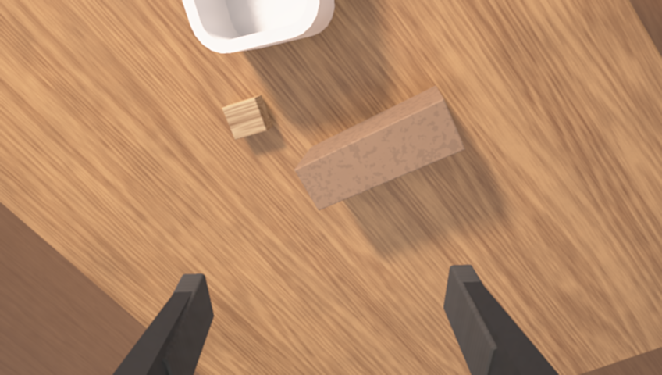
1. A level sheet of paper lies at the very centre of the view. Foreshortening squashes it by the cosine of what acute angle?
26°
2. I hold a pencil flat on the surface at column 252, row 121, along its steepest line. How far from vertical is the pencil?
90°
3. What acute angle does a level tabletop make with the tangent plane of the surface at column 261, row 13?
0°
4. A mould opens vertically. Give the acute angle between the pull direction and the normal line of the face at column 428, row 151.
0°
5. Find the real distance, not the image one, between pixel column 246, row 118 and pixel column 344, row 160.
9.8cm
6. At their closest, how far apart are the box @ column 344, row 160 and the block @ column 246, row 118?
3.7cm
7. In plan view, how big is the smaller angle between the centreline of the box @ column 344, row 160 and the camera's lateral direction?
29°
